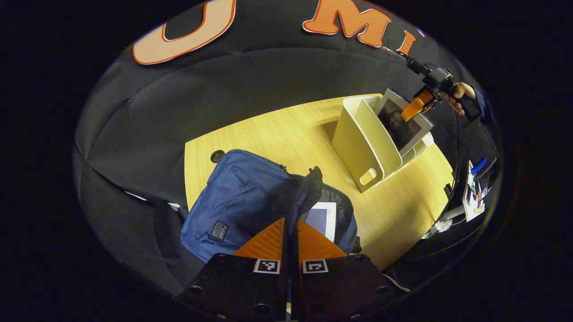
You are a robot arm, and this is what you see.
1. What distance is point column 271, row 90 from the camera at? In centimeters, please.
43.0 cm
2. I need the actual distance from point column 295, row 158 to point column 310, row 86, not the on-screen one. In centimeters, please.
33.0 cm
3. Point column 207, row 215 or point column 346, row 97: which one is nearer the camera?
point column 207, row 215
4. Tell me the distance from the camera to point column 295, row 158. In centimeters, please.
45.3 cm
